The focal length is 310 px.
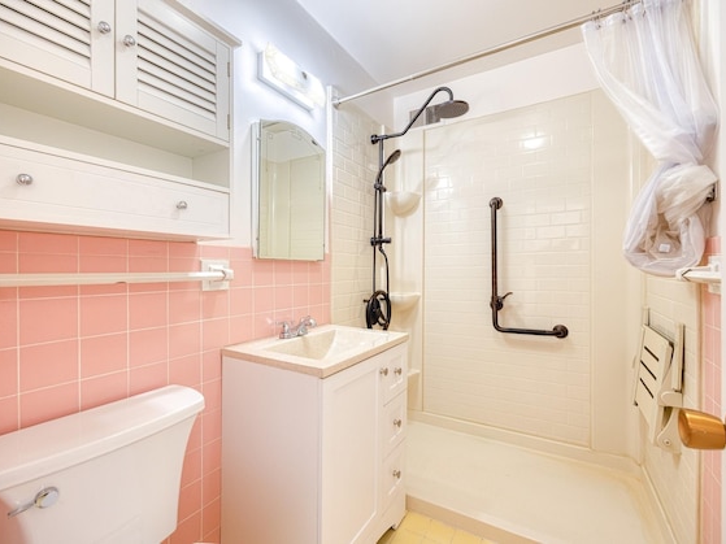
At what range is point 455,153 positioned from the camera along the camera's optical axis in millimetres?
2306

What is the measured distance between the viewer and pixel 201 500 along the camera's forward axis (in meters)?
1.22

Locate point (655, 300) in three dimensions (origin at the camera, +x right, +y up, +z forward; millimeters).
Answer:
(1438, -141, 1489)

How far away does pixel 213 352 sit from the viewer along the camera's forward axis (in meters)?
1.26

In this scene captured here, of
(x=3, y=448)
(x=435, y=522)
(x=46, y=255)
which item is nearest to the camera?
(x=3, y=448)

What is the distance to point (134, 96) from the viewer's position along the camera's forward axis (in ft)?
2.84

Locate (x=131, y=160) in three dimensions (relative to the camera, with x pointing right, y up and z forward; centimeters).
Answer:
(-75, 36, 103)

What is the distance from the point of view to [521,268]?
82.2 inches

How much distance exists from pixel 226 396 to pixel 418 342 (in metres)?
1.54

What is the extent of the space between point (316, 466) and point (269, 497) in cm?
28

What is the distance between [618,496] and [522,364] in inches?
30.9

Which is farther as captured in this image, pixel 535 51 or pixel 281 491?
pixel 535 51

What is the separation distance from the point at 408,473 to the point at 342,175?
185 cm

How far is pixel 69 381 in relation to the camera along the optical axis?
3.00ft

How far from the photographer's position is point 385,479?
4.52 feet

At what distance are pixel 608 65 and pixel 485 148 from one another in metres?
1.01

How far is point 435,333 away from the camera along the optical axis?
7.84 feet

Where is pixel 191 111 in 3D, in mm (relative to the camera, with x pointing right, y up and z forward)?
(-551, 519, 1016)

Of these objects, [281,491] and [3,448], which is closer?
[3,448]

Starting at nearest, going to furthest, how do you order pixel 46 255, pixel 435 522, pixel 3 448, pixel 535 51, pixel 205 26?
1. pixel 3 448
2. pixel 46 255
3. pixel 205 26
4. pixel 435 522
5. pixel 535 51

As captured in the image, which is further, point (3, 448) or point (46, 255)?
point (46, 255)

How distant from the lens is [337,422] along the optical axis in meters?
1.09

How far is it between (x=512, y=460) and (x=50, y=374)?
2290mm
